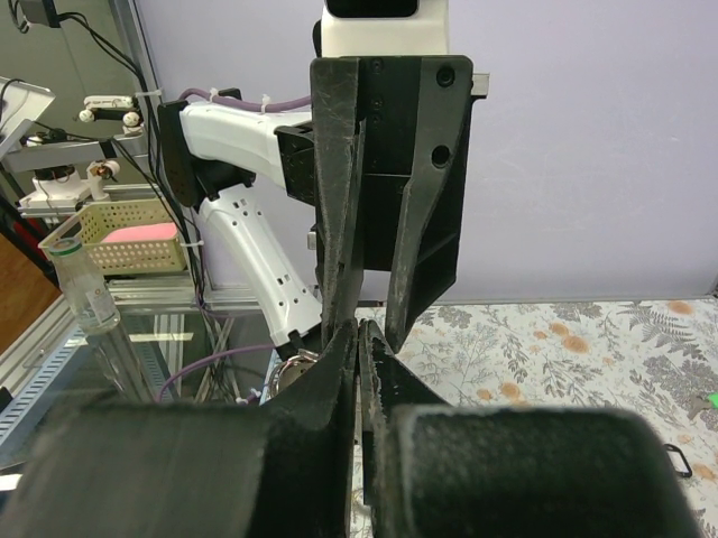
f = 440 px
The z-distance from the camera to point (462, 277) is 33.7 inches.
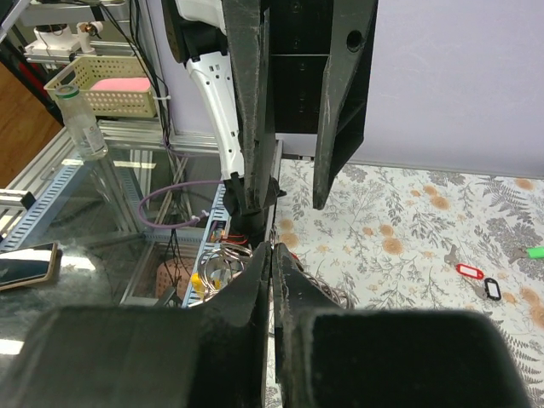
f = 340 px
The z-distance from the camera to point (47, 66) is 47.3 inches.
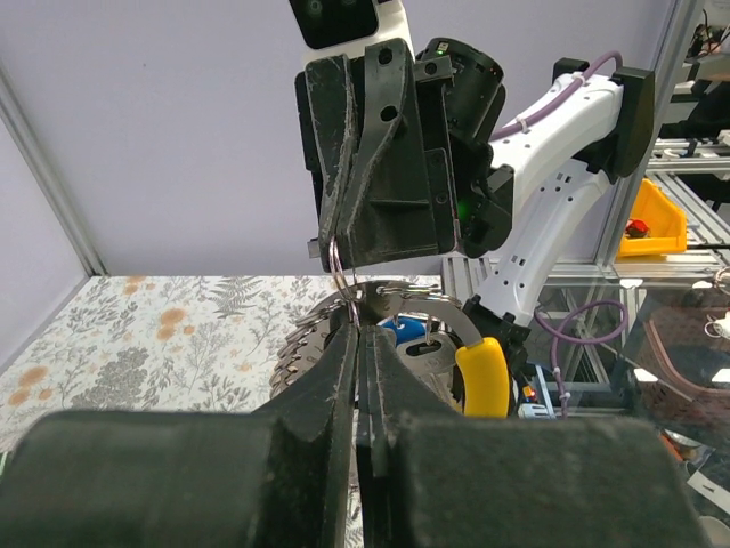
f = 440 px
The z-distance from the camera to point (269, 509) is 1.3 inches.
